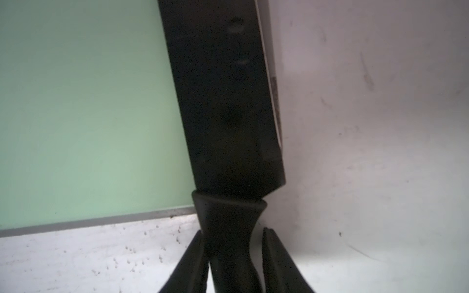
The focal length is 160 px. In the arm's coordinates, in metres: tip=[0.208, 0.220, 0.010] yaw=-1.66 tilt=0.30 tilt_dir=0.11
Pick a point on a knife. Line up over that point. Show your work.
Knife: at (223, 101)
Spot straight below the gripper: (234, 239)
Error right in the image ≈ -0.005 m
Error up in the image ≈ 0.072 m
Image right, in the arm's axes = (cos(yaw), sin(yaw)) = (cos(-1.66), sin(-1.66)) = (-0.089, -0.996)
Image up, in the arm's axes = (-sin(yaw), cos(yaw)) = (0.996, -0.089)
Move = error right * image right + error up * image up = -0.005 * (-0.089, -0.996) + 0.072 * (0.996, -0.089) = (0.072, -0.001) m
Target = tip + move = (0.208, 0.220) + (0.072, -0.001) = (0.280, 0.219) m
Length of the move = sqrt(0.072^2 + (-0.001)^2) = 0.072 m
Lined up before the move (within 0.02 m)? 0.072 >= 0.02, so no
